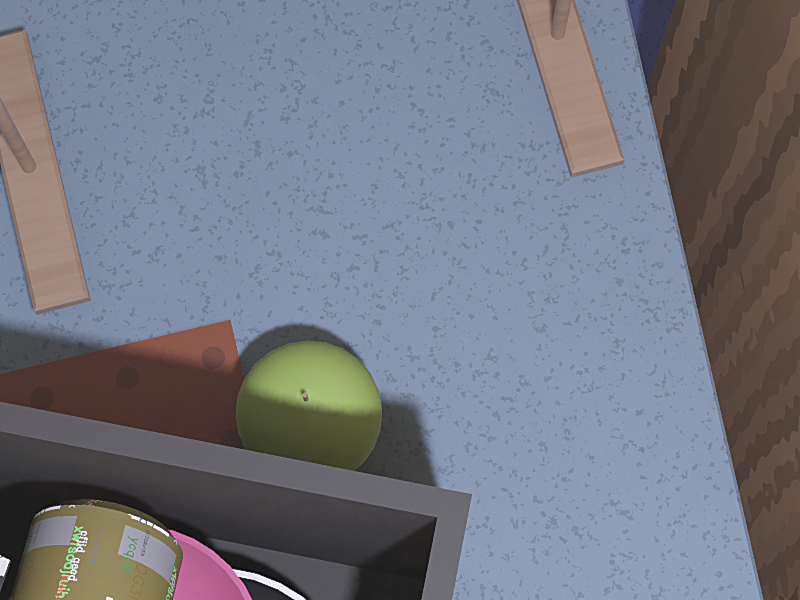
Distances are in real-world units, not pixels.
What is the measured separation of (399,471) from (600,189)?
19.2cm

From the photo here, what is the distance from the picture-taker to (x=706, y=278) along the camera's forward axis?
1.55 metres

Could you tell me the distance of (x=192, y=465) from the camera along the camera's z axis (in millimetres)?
852

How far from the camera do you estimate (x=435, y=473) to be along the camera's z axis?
1.08 metres

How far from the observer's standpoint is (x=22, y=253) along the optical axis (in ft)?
3.60

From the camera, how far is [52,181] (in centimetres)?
110.5

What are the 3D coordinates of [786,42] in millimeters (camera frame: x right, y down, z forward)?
(226, -151, 1190)

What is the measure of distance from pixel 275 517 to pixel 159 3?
1.133ft

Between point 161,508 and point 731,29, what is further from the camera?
point 731,29

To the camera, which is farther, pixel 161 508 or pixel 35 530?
pixel 161 508

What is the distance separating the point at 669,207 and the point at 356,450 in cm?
23.0

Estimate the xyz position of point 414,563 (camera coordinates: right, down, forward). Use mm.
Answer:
(7, 130, 1000)

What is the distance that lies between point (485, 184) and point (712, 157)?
14.86 inches

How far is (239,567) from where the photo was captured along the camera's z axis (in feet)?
3.47

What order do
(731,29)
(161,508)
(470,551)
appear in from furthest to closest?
(731,29) > (470,551) > (161,508)

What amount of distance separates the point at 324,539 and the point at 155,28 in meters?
0.33

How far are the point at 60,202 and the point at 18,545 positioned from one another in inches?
7.34

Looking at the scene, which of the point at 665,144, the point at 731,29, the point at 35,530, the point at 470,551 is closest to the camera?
the point at 35,530

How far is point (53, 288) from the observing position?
3.575ft

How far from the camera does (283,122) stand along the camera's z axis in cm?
112.7

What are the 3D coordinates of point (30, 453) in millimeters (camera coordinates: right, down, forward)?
(-164, 68, 900)

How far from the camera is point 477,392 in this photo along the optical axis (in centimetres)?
108.7
